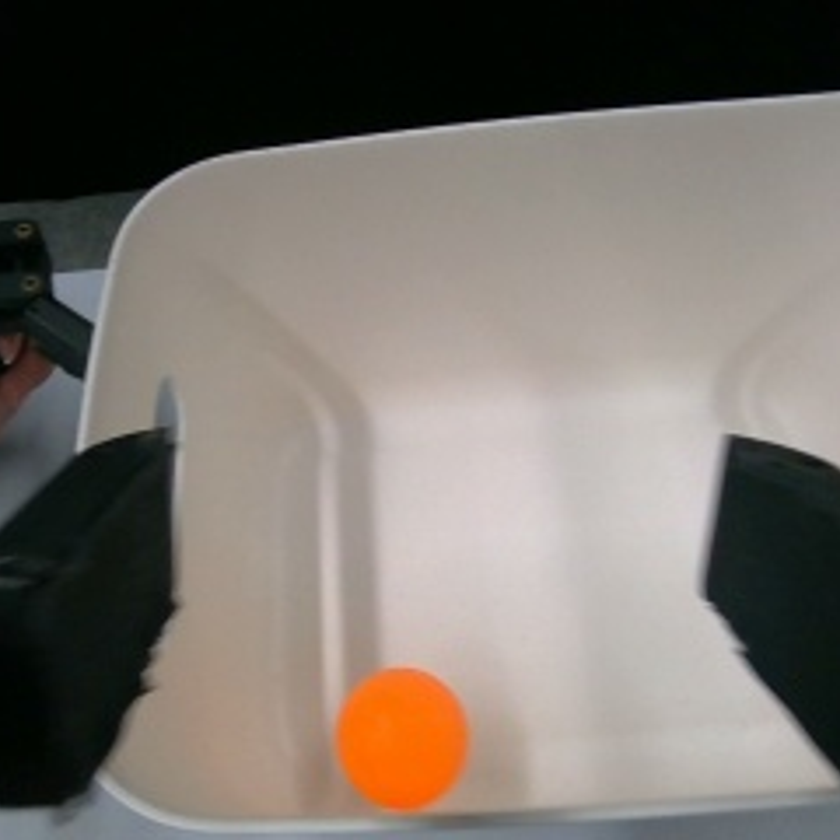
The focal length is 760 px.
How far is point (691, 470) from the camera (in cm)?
32.3
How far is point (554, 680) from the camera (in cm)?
28.7
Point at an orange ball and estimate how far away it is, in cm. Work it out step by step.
Location: (400, 726)
Endpoints: (355, 691), (449, 785)
Span in the image = √((449 − 355)² + (785 − 691)²) = 133 px
Physical span ≈ 4.2 cm
Distance from the camera = focal length × physical span ÷ span in the image = 760 × 4.2 ÷ 133 = 24.0 cm
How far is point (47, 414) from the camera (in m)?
0.36
